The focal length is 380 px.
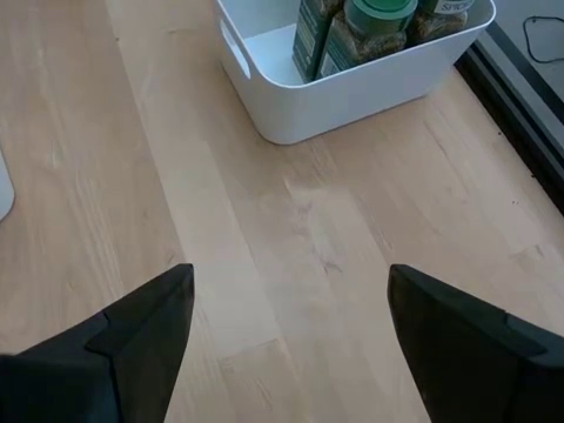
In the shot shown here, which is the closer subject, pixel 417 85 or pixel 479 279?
pixel 479 279

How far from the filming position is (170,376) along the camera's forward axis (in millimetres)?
84

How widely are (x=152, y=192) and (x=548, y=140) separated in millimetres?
334

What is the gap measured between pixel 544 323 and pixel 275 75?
11.47 inches

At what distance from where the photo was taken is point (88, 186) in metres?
0.290

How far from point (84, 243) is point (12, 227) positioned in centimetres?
5.7

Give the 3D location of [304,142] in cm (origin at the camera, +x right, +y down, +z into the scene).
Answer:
(1.9, -5.9, 32.8)

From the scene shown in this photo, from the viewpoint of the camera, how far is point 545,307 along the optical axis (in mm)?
292

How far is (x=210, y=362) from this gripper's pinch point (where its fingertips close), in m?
0.170

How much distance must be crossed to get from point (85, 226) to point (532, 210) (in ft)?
1.174

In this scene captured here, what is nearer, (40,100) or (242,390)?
(242,390)

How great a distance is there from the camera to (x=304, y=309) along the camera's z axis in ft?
0.891

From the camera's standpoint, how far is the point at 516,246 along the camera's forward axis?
0.310 meters

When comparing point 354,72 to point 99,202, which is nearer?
point 354,72

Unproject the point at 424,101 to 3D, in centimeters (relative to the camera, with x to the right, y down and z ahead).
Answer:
(13.1, -10.1, 36.0)

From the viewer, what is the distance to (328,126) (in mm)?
321

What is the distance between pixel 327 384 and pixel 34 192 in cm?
26.0

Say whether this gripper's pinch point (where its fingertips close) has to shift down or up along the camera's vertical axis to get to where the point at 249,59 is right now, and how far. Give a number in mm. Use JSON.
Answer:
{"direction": "up", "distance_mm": 124}

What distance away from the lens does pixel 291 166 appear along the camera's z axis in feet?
1.042

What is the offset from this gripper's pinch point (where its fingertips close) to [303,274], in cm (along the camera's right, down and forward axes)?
(1.2, 2.7, 17.2)

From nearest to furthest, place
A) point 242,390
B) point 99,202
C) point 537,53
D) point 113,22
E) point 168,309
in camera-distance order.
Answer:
point 168,309, point 242,390, point 99,202, point 113,22, point 537,53

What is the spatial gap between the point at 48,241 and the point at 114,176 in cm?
6.9

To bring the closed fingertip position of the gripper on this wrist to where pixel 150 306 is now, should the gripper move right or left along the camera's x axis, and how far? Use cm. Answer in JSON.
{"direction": "left", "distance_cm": 3.0}

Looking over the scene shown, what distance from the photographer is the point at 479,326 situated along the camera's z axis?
0.070 m

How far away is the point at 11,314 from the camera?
247 millimetres

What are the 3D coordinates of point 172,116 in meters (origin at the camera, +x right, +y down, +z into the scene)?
(-0.096, -0.082, 0.324)

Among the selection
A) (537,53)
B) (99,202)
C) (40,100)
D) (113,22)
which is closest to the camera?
(99,202)
